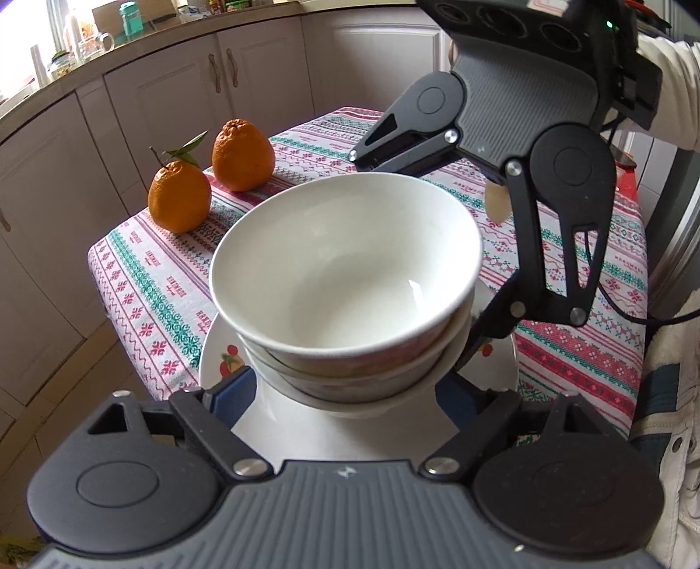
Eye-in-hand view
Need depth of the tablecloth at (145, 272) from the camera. About 29.6 centimetres.
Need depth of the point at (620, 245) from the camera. About 27.1 centimetres.
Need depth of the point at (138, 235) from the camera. About 35.2 centimetres.
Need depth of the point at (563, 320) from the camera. About 11.6 centimetres.
